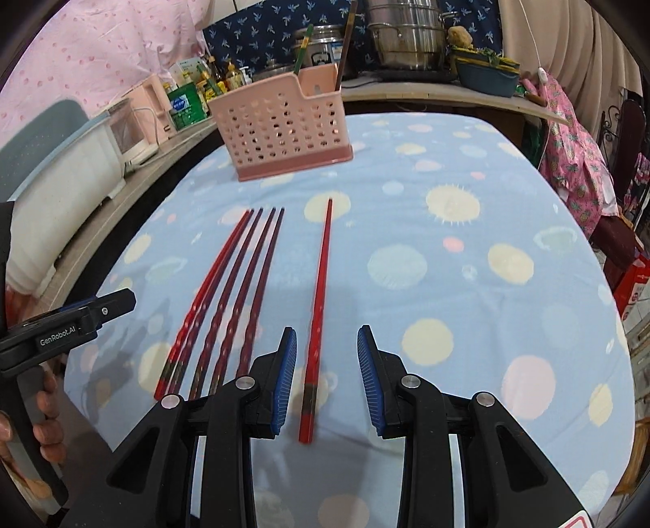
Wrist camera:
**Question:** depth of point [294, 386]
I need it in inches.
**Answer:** Looks like 6.1in.

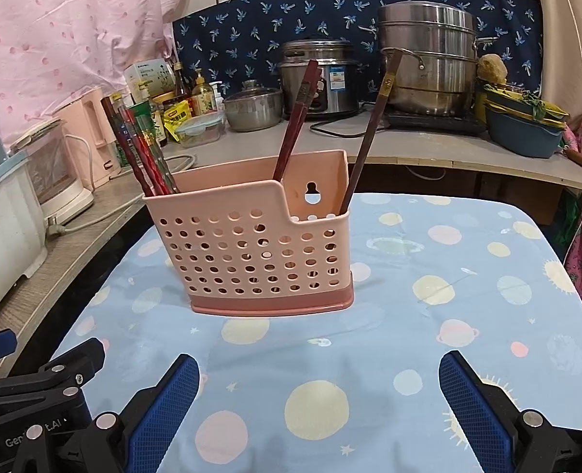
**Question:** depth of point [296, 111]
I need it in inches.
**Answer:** Looks like 9.3in.

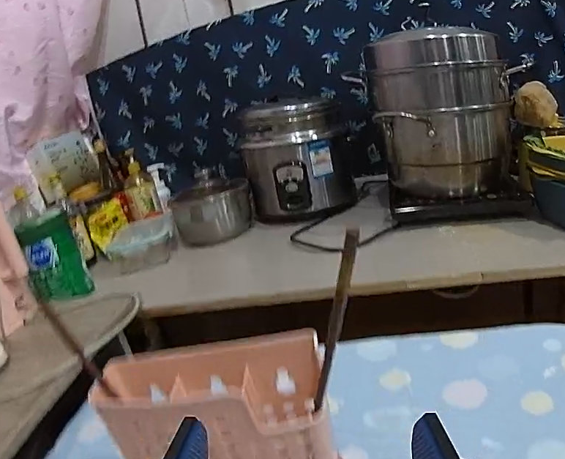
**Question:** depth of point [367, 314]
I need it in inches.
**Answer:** Looks like 30.2in.

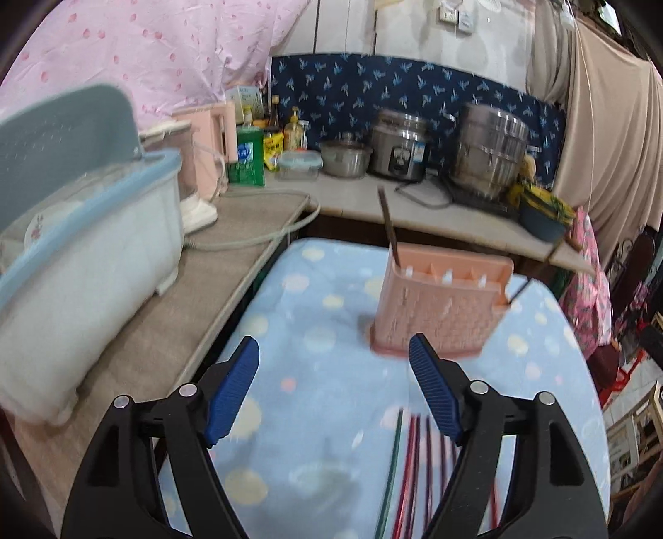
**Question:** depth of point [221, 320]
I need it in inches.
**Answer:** Looks like 11.8in.

